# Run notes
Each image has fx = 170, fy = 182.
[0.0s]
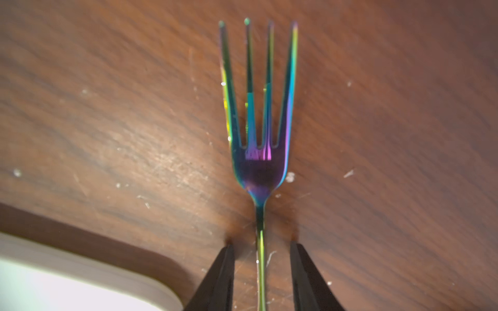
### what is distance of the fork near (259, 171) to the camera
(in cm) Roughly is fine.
8 cm.

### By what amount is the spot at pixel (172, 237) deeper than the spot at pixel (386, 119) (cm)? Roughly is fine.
2 cm.

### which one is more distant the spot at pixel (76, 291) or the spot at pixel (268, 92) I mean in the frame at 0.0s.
The spot at pixel (76, 291).

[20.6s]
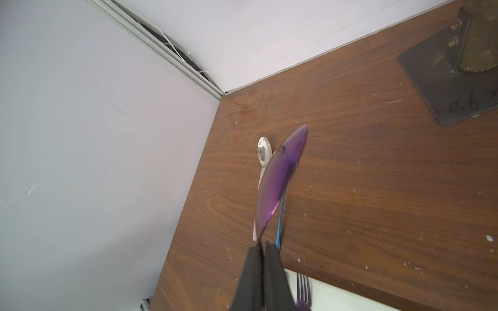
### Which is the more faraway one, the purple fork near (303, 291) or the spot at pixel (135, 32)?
The spot at pixel (135, 32).

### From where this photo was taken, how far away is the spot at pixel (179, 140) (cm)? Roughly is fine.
64 cm.

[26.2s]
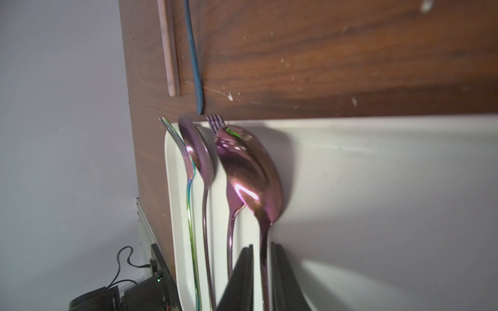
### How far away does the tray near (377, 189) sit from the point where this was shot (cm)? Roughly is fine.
6 cm.

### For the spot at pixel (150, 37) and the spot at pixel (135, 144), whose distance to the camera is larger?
The spot at pixel (135, 144).

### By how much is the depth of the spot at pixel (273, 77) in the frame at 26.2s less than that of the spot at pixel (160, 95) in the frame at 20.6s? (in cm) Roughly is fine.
52 cm.

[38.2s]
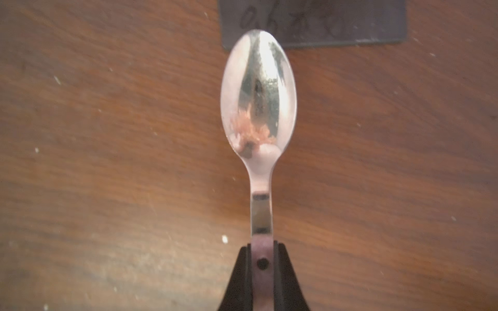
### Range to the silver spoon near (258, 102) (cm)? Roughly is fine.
9 cm.

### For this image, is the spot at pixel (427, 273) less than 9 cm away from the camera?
No.

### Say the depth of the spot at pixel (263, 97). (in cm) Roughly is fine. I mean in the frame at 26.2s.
9 cm.

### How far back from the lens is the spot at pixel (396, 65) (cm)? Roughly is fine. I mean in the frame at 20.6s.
28 cm.

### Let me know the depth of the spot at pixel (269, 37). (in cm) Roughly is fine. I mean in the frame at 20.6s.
44 cm.

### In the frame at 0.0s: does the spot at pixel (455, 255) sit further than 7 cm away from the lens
Yes.

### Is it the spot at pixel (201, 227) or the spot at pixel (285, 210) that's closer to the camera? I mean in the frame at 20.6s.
The spot at pixel (285, 210).

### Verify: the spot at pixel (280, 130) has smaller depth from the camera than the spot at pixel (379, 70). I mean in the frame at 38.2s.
Yes.

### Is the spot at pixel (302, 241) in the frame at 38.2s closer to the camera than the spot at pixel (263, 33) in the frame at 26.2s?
No.

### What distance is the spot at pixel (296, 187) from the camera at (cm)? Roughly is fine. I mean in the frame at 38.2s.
13 cm.

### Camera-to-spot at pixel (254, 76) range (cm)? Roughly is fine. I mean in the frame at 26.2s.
9 cm.

